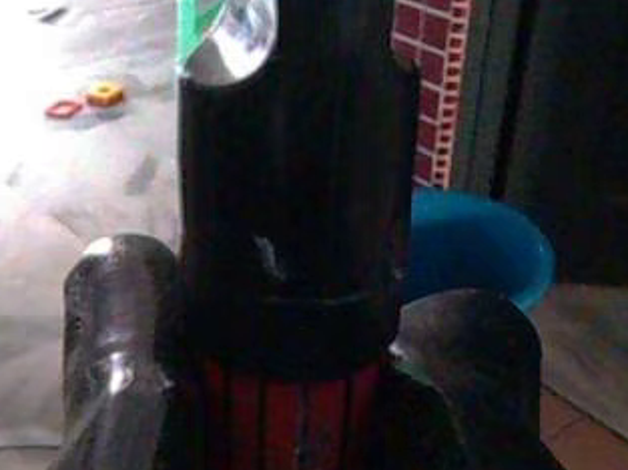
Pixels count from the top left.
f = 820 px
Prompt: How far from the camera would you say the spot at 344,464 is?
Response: 87 millimetres

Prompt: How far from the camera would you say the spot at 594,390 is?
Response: 1147 millimetres

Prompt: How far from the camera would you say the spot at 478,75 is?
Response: 1150 millimetres

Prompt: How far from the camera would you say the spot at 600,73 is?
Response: 1158 millimetres

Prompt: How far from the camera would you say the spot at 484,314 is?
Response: 93 millimetres

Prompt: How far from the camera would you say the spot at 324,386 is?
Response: 80 millimetres

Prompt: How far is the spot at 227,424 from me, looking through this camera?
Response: 84 millimetres

